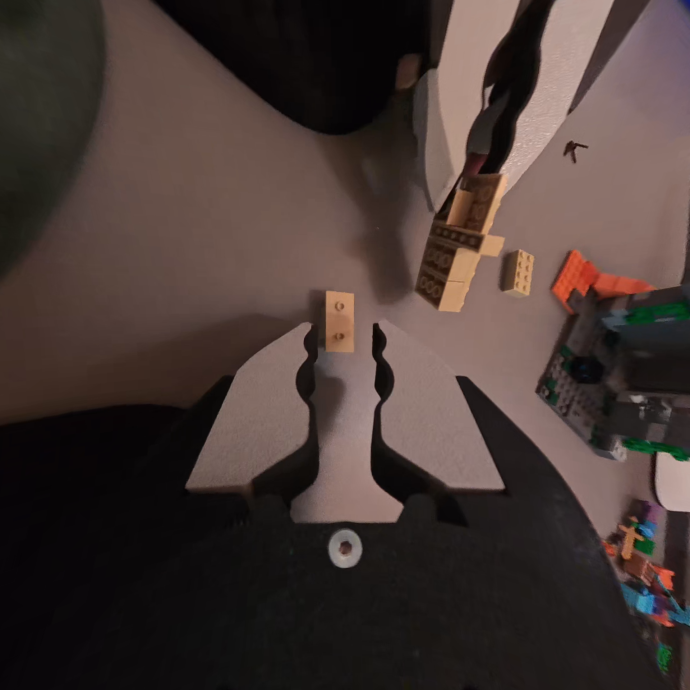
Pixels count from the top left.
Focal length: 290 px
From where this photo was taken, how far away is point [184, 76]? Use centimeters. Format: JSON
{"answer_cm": 14.5}

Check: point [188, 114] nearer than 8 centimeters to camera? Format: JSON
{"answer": false}

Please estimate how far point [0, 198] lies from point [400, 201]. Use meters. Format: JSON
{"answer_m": 0.184}

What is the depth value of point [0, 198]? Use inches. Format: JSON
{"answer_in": 3.9}

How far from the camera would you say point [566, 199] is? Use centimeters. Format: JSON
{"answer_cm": 25.5}

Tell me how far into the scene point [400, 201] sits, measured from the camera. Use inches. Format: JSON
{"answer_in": 7.5}

